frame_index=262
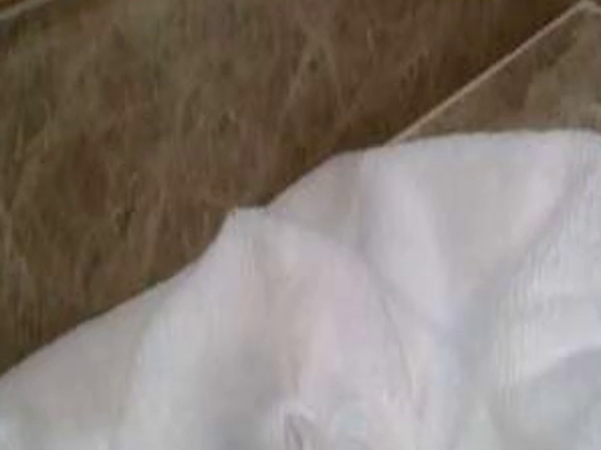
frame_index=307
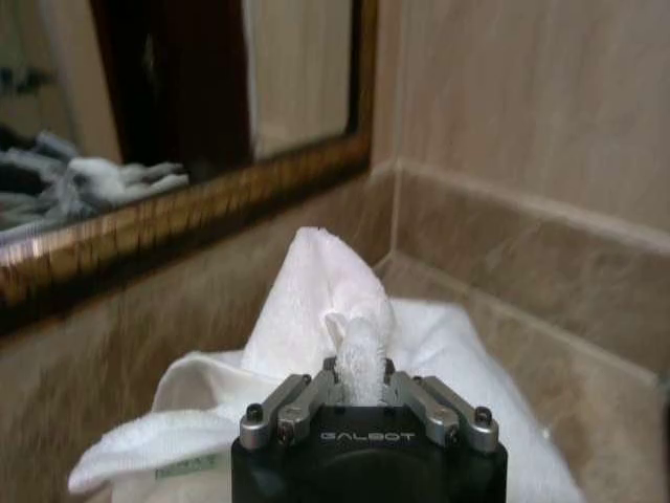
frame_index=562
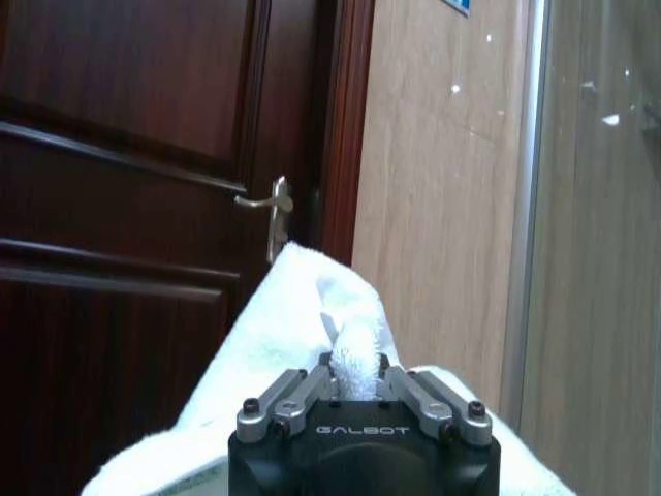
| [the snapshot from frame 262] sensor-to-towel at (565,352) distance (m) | 0.207 |
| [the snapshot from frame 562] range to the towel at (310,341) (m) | 0.213 |
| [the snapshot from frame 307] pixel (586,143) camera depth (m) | 0.386 |
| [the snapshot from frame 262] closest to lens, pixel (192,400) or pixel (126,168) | pixel (192,400) |
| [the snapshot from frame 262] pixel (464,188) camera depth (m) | 0.260 |
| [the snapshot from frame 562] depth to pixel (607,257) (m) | 1.210 |
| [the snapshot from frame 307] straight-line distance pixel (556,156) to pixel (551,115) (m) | 0.036 |
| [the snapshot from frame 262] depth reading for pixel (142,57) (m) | 0.255 |
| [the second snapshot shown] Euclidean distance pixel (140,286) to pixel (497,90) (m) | 0.427 |
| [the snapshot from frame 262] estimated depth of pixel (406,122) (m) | 0.380 |
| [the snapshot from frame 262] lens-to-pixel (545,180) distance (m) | 0.252 |
